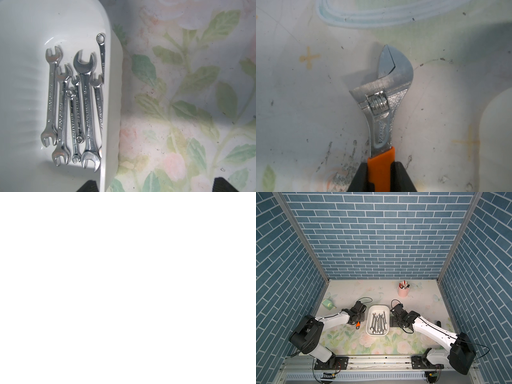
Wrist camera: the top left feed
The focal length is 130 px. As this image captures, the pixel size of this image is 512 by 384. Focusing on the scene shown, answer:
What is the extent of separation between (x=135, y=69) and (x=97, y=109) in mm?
83

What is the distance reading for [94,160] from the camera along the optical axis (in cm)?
21.5

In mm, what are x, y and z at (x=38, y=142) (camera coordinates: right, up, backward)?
(-139, -71, -236)

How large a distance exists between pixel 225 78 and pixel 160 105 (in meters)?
0.094

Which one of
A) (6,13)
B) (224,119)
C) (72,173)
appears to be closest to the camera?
(224,119)

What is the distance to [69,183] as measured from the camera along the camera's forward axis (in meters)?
0.223

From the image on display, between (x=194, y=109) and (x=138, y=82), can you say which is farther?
(x=138, y=82)

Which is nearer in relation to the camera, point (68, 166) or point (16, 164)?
point (16, 164)

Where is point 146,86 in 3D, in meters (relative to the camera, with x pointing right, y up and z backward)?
(0.029, 0.012, -0.197)

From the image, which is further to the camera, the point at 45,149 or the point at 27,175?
the point at 45,149

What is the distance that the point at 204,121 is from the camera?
169 mm

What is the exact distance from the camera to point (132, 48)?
0.206 meters

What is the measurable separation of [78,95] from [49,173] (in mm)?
125

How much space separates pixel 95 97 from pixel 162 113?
0.358ft

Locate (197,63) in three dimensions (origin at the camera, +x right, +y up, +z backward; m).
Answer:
(0.096, 0.042, -0.175)

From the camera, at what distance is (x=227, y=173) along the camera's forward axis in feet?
0.512

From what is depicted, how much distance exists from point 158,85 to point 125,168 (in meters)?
0.129

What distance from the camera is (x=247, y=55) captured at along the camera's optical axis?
154 millimetres

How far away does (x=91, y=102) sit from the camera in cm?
22.3

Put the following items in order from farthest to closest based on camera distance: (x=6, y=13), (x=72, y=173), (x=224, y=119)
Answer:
(x=72, y=173), (x=6, y=13), (x=224, y=119)

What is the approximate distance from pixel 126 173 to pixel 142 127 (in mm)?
72

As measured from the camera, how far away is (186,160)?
17.5cm

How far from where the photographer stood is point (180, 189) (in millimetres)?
176
